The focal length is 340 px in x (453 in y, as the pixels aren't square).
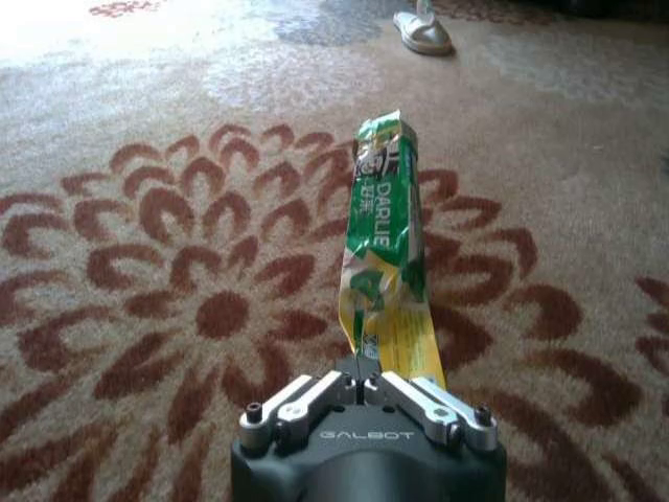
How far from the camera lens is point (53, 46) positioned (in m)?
0.747

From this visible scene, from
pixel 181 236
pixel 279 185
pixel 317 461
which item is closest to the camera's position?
pixel 317 461

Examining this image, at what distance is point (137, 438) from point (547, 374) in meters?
0.264

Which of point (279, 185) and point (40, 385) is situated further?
point (279, 185)

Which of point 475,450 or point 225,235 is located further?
point 225,235

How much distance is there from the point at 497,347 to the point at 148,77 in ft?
2.149

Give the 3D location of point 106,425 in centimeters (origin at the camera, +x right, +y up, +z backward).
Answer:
(-14.2, -7.9, -20.7)

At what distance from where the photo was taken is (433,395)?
139 millimetres

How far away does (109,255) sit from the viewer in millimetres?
304

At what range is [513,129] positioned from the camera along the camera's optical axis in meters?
0.488

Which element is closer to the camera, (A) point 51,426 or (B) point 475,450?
(B) point 475,450

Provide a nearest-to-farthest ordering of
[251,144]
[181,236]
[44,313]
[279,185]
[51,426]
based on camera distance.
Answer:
[51,426] → [44,313] → [181,236] → [279,185] → [251,144]

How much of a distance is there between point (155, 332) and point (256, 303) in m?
0.075

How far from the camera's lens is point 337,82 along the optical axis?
609 mm

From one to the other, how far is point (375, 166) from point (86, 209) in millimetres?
298

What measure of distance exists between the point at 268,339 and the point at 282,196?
0.499ft

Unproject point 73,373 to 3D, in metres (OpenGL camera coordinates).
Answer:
(-0.180, -0.061, -0.229)

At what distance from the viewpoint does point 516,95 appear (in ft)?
1.898

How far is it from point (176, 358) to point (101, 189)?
226mm

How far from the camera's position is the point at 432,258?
307mm

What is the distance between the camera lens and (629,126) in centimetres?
49.8

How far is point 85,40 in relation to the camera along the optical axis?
0.783m

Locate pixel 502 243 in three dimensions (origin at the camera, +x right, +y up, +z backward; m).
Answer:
(0.155, 0.008, -0.320)
